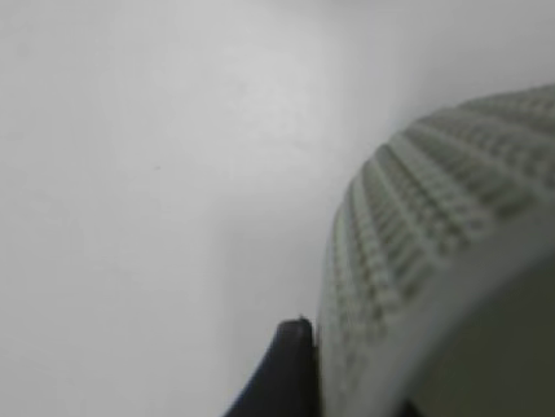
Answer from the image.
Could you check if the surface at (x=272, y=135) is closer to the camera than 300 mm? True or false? true
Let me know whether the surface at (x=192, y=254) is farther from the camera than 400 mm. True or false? false
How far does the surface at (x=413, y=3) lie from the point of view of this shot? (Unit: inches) Approximately 7.1 in.
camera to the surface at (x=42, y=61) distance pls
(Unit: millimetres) That's 204 mm.
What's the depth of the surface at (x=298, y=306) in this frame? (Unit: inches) I'd estimate 8.0 in.
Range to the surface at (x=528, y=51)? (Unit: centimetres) Roughly 17.7 cm.
